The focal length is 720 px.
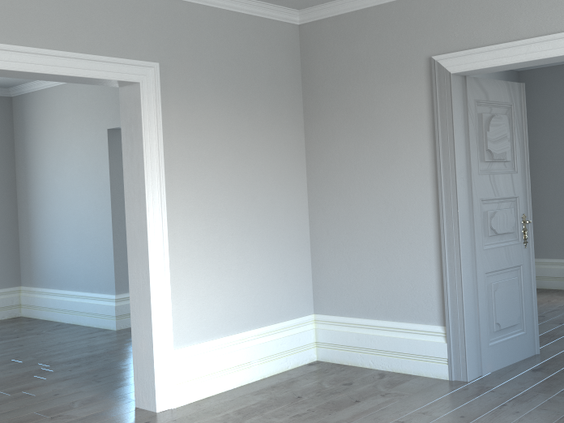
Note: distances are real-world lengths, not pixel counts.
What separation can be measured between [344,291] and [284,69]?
1769 millimetres

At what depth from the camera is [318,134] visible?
558cm

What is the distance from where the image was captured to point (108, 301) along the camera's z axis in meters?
7.64

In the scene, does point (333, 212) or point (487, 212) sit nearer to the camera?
point (487, 212)

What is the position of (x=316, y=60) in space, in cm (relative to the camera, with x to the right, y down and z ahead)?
(27, -118, 555)

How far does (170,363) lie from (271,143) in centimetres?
177

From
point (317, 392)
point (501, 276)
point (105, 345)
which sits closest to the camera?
point (317, 392)

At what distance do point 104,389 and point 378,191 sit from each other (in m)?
2.41

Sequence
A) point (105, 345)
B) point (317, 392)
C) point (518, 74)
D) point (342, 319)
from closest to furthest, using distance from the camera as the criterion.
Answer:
point (317, 392) < point (342, 319) < point (105, 345) < point (518, 74)

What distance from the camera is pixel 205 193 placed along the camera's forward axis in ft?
16.2

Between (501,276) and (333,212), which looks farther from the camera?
(333,212)

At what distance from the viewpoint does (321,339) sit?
563cm

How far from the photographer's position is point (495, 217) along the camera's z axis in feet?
16.5

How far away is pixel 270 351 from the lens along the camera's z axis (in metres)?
5.29

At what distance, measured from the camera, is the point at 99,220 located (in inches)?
304

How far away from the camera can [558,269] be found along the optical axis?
836 centimetres

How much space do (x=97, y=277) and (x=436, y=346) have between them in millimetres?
4163

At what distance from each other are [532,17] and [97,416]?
3669mm

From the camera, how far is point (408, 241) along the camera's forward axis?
5069mm

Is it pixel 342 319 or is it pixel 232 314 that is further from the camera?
pixel 342 319

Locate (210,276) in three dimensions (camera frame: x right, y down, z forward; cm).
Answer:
(-48, 44, 494)

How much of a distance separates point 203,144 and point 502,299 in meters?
2.37

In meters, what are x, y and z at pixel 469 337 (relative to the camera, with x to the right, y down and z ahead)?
(1.26, 0.85, 4.82)
